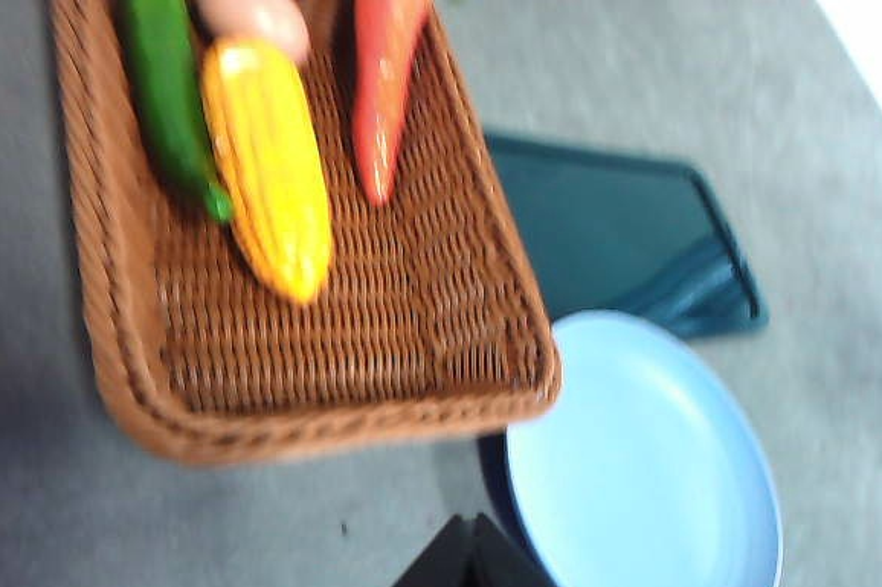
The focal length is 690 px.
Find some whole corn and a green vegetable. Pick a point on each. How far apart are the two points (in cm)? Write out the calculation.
Whole corn: pixel (269, 160), depth ≈ 30.3 cm
Green vegetable: pixel (171, 99), depth ≈ 31.2 cm
Difference across the image ≈ 5.5 cm
Depth difference = 31.2 − 30.3 = 0.9 cm
Straight-line distance = √(difference across the image² + depth difference²) = √(5.5² + 0.9²) = 5.6 cm
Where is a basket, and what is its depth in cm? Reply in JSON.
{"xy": [354, 337], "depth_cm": 34.4}
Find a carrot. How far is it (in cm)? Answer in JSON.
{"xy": [385, 84], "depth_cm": 37.3}
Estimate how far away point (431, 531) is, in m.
0.334
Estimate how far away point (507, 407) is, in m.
0.307
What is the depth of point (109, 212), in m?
0.249
